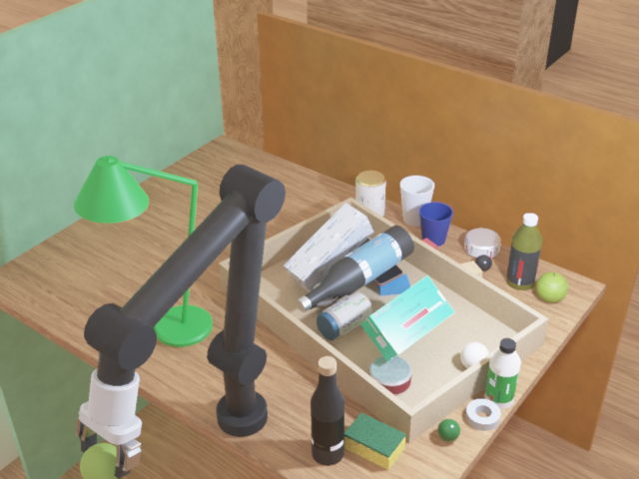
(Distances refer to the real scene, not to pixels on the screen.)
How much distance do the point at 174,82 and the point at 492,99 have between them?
83.6cm

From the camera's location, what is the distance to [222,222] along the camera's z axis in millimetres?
1374

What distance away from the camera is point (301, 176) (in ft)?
7.80

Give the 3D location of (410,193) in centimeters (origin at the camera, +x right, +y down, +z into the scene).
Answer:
(22.1, -11.3, 211.6)

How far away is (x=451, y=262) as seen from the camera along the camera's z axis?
194.2cm

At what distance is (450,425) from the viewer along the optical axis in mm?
1605

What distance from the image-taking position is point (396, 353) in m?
1.70

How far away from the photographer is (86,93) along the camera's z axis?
209.4 cm

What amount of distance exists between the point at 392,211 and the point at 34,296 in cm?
89.7

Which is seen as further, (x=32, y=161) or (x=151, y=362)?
(x=32, y=161)

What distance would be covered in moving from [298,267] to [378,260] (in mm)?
185

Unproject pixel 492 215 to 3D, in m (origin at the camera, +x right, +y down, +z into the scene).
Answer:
(0.470, -0.066, 2.366)

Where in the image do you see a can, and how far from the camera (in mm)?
(482, 242), 2067 mm

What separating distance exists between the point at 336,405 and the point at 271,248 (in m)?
0.60

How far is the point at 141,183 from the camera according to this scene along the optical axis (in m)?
2.36

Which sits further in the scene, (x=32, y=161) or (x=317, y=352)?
(x=32, y=161)

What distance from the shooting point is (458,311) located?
6.292ft

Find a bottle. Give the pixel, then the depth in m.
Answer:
(327, 416), 1.508 m

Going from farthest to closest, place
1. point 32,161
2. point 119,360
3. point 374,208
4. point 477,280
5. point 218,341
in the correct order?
point 374,208, point 32,161, point 477,280, point 218,341, point 119,360
